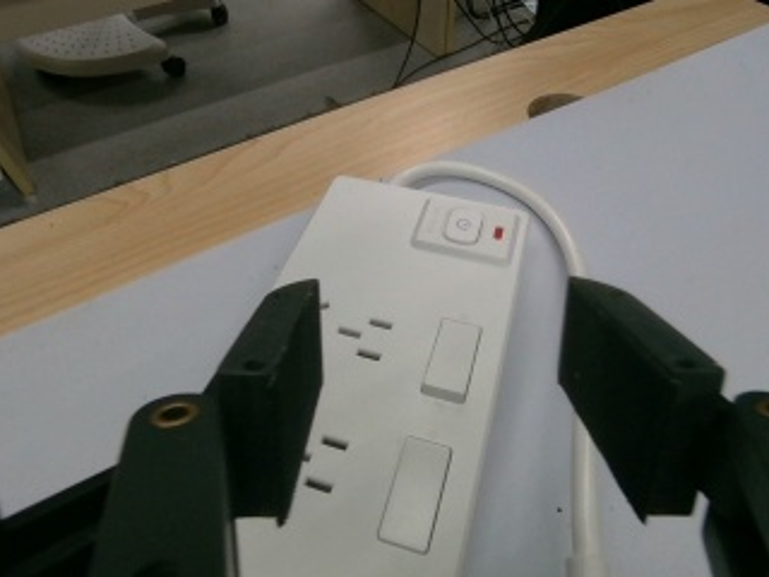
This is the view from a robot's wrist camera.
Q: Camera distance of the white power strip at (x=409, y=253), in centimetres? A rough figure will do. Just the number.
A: 20
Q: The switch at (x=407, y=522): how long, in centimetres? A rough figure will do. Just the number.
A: 3
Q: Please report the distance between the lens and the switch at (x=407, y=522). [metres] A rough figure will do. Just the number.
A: 0.14
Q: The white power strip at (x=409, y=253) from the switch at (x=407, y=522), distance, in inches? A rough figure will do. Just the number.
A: 4
